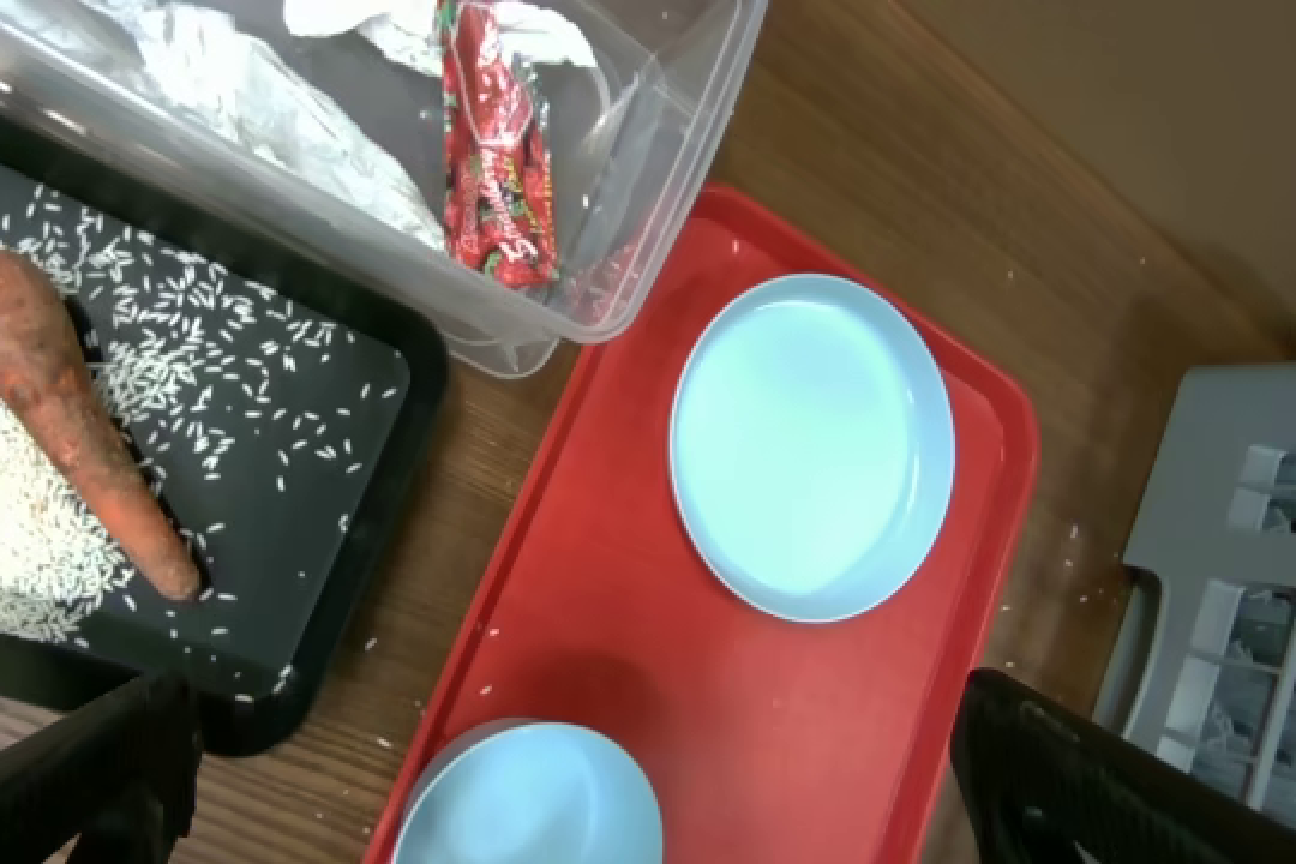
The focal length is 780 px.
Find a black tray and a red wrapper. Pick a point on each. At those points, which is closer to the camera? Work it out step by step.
Black tray: pixel (56, 675), depth ≈ 29.5 cm
Red wrapper: pixel (498, 214), depth ≈ 35.8 cm
Comparison: 29.5 < 35.8
Closer to the camera: black tray
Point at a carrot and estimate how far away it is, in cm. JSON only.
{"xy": [1, 308], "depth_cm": 27.0}
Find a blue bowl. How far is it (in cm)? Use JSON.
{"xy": [529, 793], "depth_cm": 36.6}
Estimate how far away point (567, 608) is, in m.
0.380
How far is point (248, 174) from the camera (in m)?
0.250
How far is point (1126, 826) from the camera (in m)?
0.066
